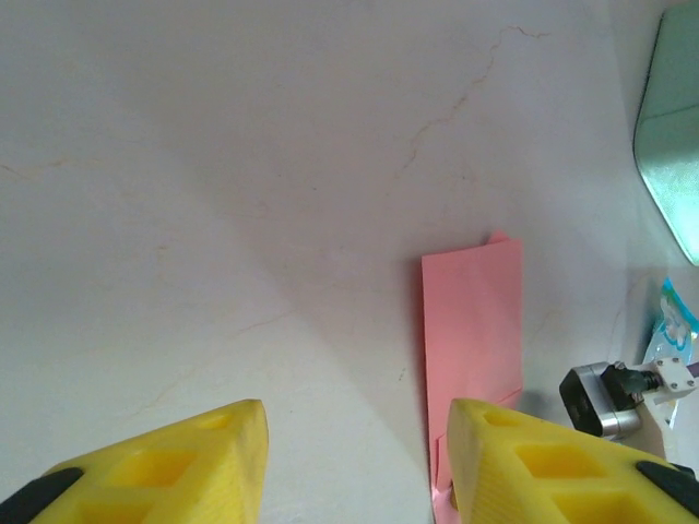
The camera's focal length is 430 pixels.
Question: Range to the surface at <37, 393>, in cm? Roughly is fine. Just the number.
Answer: 14

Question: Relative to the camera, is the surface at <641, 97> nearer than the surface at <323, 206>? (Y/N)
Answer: N

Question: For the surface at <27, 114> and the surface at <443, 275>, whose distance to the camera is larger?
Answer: surface at <443, 275>

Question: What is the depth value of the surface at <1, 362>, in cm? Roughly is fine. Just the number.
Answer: 13

